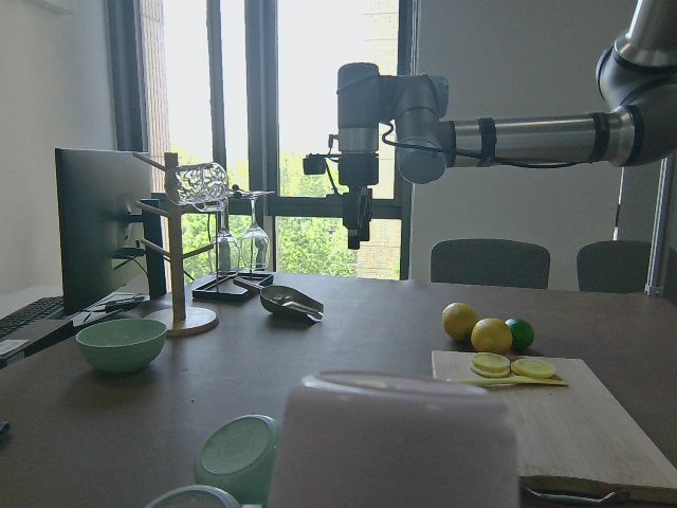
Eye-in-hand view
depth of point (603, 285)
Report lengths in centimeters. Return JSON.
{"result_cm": 181}
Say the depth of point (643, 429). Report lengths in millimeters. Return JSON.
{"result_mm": 609}
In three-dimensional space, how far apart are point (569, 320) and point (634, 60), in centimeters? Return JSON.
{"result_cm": 52}
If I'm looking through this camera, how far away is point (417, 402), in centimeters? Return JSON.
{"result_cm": 9}
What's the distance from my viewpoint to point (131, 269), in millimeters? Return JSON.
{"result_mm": 1236}
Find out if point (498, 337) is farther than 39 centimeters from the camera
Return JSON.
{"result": true}
